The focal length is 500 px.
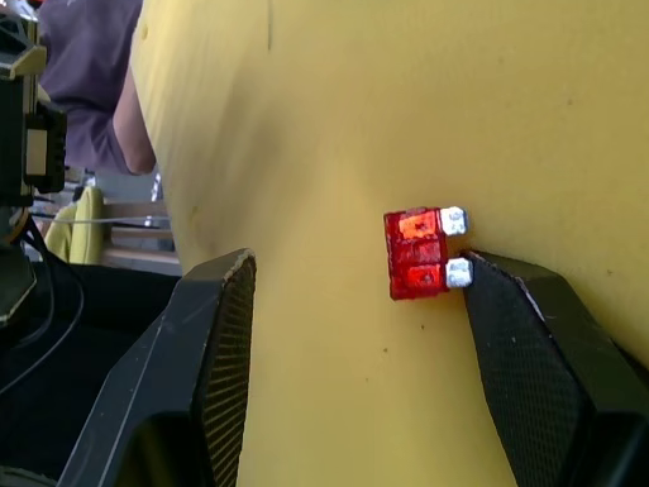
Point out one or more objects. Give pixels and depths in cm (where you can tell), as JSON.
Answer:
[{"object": "red fuse", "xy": [423, 256], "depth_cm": 9.8}, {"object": "person", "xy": [99, 48]}]

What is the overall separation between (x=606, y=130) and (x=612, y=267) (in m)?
0.021

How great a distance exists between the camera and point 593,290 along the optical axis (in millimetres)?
79

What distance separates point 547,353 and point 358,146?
7.8 centimetres

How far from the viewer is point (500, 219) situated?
0.305 feet

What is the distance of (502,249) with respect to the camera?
0.302 feet

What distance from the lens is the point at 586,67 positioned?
7.9 cm

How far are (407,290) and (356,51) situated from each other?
71 millimetres

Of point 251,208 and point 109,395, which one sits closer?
point 109,395

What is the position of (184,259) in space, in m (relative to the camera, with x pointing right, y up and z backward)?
(-0.075, -0.009, -0.264)

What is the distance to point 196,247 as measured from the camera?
244mm

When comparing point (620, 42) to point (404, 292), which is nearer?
point (620, 42)

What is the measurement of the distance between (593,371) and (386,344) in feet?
0.187

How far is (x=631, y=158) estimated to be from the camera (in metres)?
0.073

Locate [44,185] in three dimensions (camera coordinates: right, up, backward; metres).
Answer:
(-0.113, 0.023, -0.196)

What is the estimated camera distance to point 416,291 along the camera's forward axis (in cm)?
9.8

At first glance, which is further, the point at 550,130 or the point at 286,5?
the point at 286,5

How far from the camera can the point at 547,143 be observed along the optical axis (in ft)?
0.279
